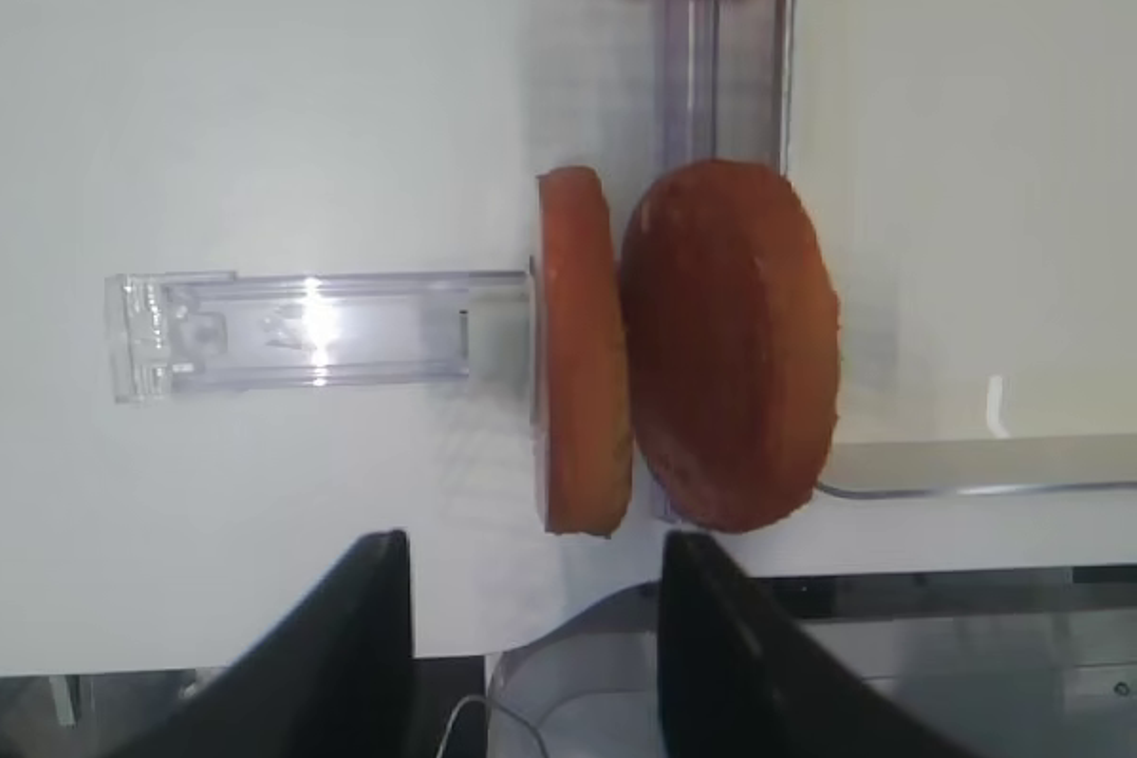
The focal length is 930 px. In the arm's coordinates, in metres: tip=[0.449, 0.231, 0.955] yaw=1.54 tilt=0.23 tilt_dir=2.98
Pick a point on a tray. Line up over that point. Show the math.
Tray: at (957, 139)
Going straight down, the gripper lands at: (517, 398)
Offset right in the image ~ 0.136 m
Offset up in the image ~ 0.068 m
Image right, in the arm's axes = (cos(yaw), sin(yaw)) = (cos(1.54), sin(1.54)) = (0.031, 1.000)
Image up, in the arm's axes = (-sin(yaw), cos(yaw)) = (-1.000, 0.031)
Move = offset right * image right + offset up * image up = 0.136 * (0.031, 1.000) + 0.068 * (-1.000, 0.031) = (-0.064, 0.138) m
New position = tip + move = (0.449, 0.231) + (-0.064, 0.138) = (0.385, 0.369) m
Distance to move = sqrt((-0.064)**2 + 0.138**2) = 0.152 m
Lined up before moving (within 0.02 m)? 0.152 >= 0.02, so no
